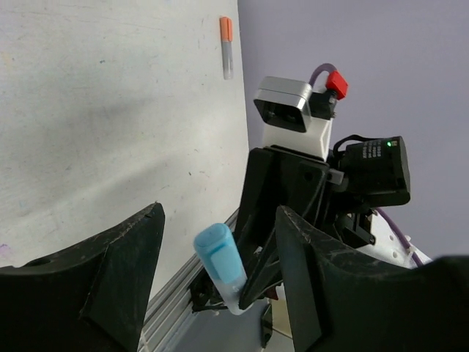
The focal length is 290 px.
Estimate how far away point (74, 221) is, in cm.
31.4
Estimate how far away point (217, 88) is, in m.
0.58
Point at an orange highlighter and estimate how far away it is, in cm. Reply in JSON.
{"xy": [225, 22], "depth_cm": 56.5}
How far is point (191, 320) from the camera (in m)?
0.56
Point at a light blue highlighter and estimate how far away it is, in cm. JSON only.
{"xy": [215, 247], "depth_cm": 16.6}
